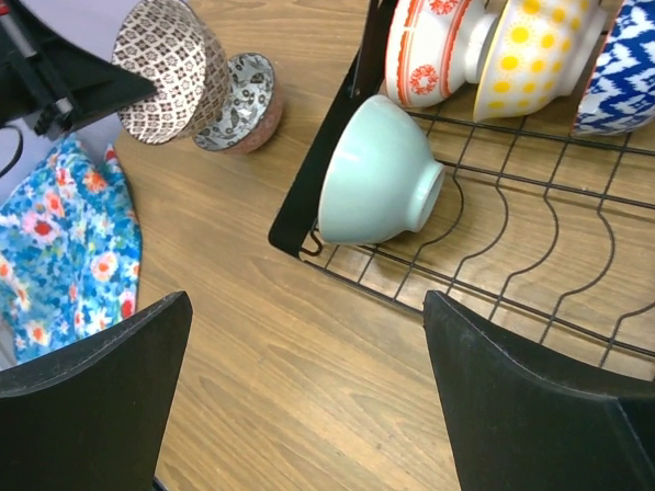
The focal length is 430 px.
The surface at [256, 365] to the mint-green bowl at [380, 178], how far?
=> 9.2 in
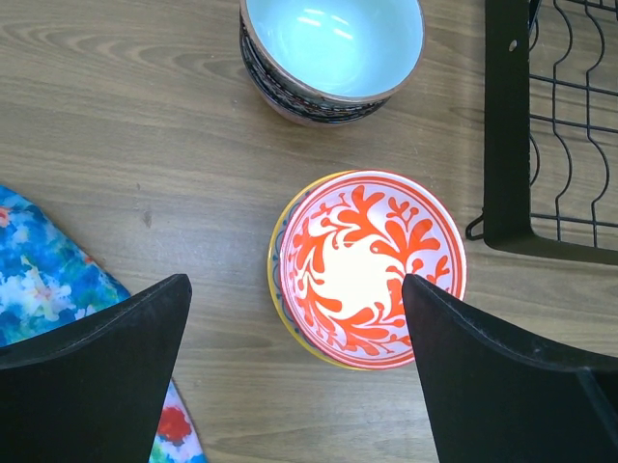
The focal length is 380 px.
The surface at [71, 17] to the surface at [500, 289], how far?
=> 16.1 in
